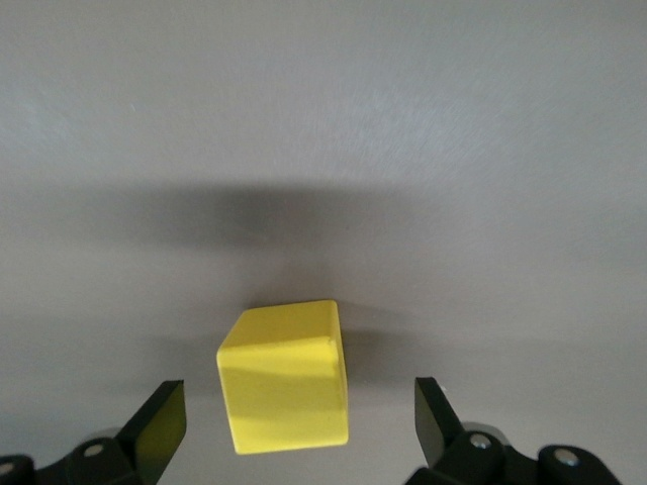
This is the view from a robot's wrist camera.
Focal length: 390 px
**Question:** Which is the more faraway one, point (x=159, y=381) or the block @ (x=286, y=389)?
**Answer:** Point (x=159, y=381) is the farther one.

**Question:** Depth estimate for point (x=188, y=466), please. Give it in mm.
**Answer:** Estimated at 217mm.

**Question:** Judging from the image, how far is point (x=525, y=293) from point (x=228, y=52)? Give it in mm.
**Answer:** Somewhere around 183mm.

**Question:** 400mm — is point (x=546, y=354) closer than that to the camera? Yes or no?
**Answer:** yes

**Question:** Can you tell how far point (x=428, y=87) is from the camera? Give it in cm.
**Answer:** 17.8cm, roughly.

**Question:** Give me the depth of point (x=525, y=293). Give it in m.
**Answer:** Close to 0.193m.

